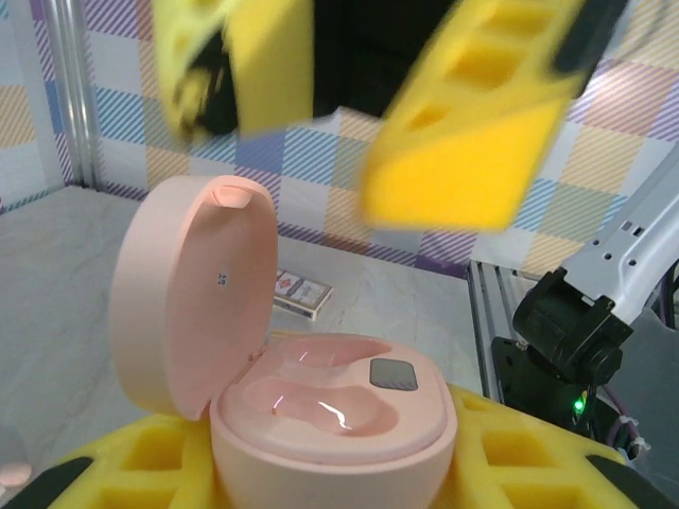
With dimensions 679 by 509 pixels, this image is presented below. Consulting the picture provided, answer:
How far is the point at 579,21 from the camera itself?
2.76 inches

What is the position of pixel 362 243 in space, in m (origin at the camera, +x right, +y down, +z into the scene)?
(0.052, -0.023, 0.757)

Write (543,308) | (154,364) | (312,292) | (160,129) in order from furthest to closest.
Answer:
(160,129), (312,292), (543,308), (154,364)

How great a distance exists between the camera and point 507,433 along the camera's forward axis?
2.66 inches

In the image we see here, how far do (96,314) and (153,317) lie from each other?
1.593 feet

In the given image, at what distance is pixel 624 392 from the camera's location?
1.611 feet

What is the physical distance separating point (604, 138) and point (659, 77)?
0.09m

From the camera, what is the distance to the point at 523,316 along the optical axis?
386 millimetres

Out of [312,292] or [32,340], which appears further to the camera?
[312,292]

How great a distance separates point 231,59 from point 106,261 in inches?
21.53

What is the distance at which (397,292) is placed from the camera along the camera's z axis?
601 mm

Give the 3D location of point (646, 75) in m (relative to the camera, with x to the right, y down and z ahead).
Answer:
(0.422, -0.243, 0.556)

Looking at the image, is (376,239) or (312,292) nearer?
(312,292)

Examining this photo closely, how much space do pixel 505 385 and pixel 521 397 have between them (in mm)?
32

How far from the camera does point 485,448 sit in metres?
0.07

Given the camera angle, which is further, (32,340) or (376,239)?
(376,239)

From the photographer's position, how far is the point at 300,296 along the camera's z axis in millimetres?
526

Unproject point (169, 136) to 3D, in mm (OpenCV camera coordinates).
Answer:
(-294, -214, 742)

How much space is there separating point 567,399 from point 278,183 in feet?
1.77

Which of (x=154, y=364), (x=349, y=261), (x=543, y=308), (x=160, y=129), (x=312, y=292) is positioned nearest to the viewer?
(x=154, y=364)

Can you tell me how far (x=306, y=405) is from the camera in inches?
2.52

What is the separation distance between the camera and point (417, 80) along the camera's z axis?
0.07m

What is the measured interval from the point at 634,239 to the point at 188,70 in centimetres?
37.8
